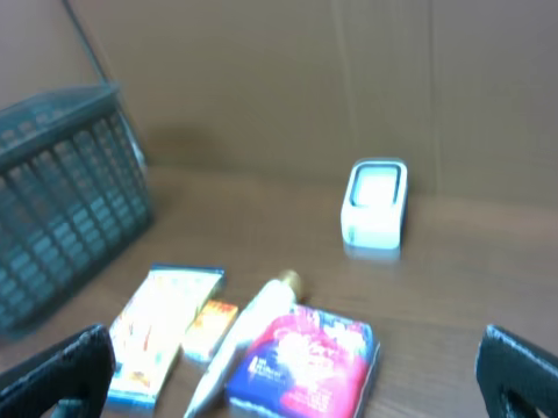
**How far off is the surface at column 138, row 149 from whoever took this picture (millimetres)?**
1070 millimetres.

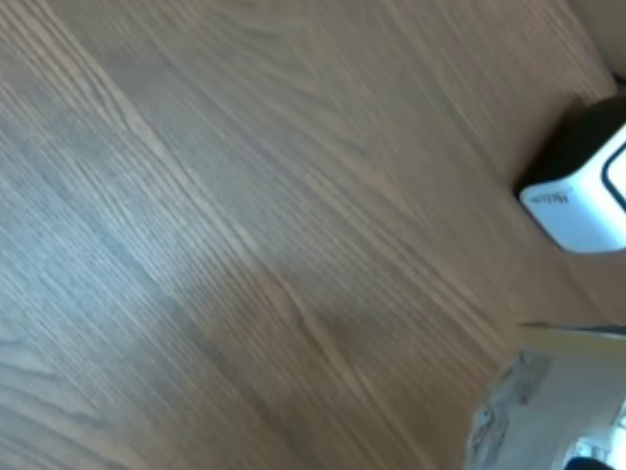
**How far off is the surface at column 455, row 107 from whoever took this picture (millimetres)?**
614 millimetres.

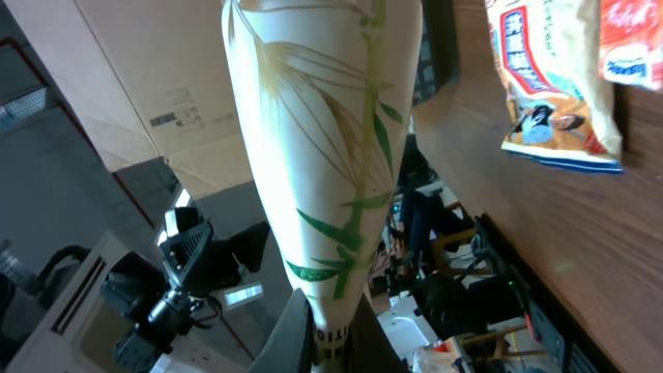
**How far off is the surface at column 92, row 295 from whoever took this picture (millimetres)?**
1971 millimetres.

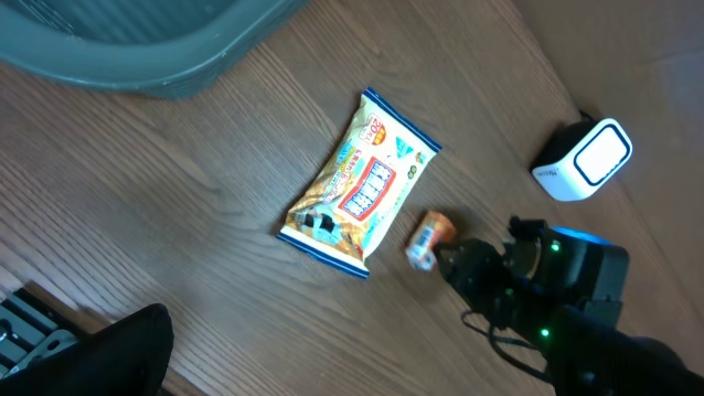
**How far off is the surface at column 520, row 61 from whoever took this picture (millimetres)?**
585 millimetres.

